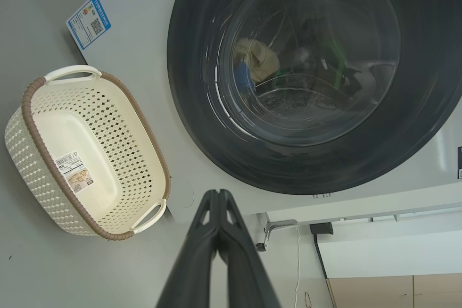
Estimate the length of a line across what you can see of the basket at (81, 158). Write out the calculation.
Physical size: about 23.6 cm
Edge pixels: (28, 186), (147, 125)
Apparent size = sqrt((147 - 28)^2 + (186 - 125)^2) = 134 px
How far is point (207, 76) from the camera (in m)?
0.45
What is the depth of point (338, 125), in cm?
42.7
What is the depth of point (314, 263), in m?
3.14
